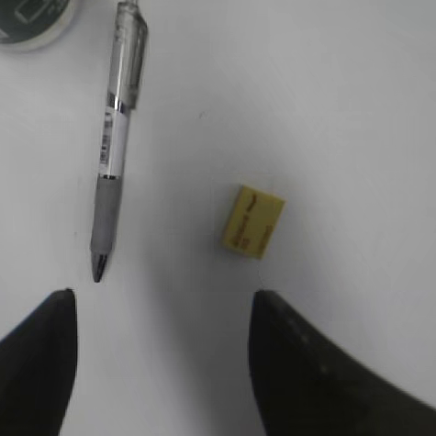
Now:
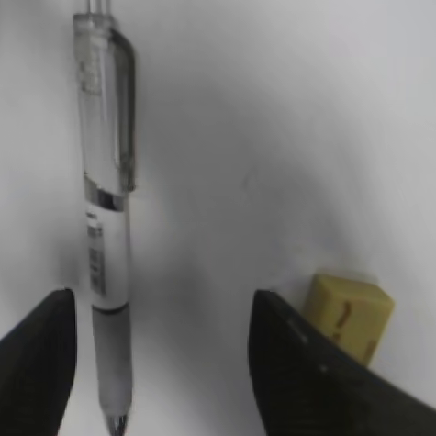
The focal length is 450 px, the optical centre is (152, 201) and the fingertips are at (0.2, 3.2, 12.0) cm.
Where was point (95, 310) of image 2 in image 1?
[100, 176]
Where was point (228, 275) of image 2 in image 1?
[186, 172]
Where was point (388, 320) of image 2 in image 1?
[281, 212]
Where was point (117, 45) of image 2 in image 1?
[138, 21]
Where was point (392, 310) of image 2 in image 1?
[283, 205]
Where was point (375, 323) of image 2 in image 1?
[272, 213]
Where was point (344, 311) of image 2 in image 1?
[252, 200]
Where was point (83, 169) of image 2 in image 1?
[107, 87]
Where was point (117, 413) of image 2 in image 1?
[101, 252]
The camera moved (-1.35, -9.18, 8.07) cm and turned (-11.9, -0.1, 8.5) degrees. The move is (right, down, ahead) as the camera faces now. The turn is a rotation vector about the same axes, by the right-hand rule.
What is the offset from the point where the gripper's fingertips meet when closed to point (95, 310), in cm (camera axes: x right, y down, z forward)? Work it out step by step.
In image 1: (100, 176)
Lens distortion: small
With the camera's turn undone = (100, 176) rotated by (11.9, 0.1, -8.5) degrees = (89, 88)
Parallax in y = 88 − 310 = -222 px
Pixels from centre = 88 − 201 = -113 px
Depth = (focal length × move down − pixels from centre × move ahead) ÷ parallax = (450 × (-9.18) − (-113) × 8.07) ÷ (-222) = (-4131 − (-911.91)) ÷ (-222) = -3219.09 ÷ (-222) = 14.5 cm
Right of the camera = (x − centre x) × depth ÷ focal length = (95 − 152) × 14.5 ÷ 450 = -1.8 cm
Down from the camera = (y − centre y) × depth ÷ focal length = (310 − 201) × 14.5 ÷ 450 = 3.5 cm
From the fingertips = (right, down, depth) − fingertips = (-1.8, 3.5, 14.5) − (0.2, 3.2, 12.0) = (-2.0, 0.3, 2.5) cm
If I closed now, would that point be between the fingertips? no
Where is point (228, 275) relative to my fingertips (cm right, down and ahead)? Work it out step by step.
In image 1: (186, 172)
Lens distortion: small
With the camera's turn undone = (186, 172) rotated by (11.9, 0.1, -8.5) degrees = (176, 71)
Parallax in y = 71 − 275 = -204 px
Pixels from centre = 71 − 201 = -130 px
Depth = (focal length × move down − pixels from centre × move ahead) ÷ parallax = (450 × (-9.18) − (-130) × 8.07) ÷ (-204) = (-4131 − (-1049.1)) ÷ (-204) = -3081.9 ÷ (-204) = 15.1 cm
Right of the camera = (x − centre x) × depth ÷ focal length = (228 − 152) × 15.1 ÷ 450 = 2.6 cm
Down from the camera = (y − centre y) × depth ÷ focal length = (275 − 201) × 15.1 ÷ 450 = 2.5 cm
From the fingertips = (right, down, depth) − fingertips = (2.6, 2.5, 15.1) − (0.2, 3.2, 12.0) = (2.4, -0.7, 3.1) cm
If I closed now, would that point be between the fingertips? no
